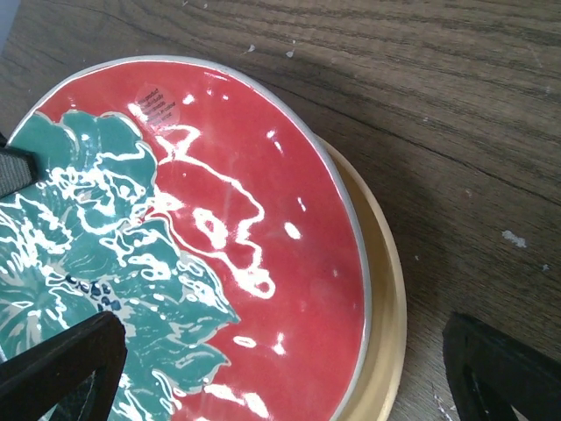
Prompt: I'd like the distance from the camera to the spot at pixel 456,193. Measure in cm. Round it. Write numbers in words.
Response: Fifteen centimetres.

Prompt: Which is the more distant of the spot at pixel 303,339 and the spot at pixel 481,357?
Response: The spot at pixel 303,339.

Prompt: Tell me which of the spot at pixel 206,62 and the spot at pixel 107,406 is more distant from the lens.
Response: The spot at pixel 206,62.

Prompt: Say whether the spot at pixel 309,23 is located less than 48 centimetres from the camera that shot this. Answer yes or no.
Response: Yes.

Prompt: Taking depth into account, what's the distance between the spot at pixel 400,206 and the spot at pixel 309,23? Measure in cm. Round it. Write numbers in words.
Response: Thirteen centimetres.

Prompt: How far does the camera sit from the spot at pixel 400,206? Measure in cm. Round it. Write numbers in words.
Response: Seventeen centimetres.

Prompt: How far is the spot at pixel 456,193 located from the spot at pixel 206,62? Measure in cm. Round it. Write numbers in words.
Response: Thirteen centimetres.

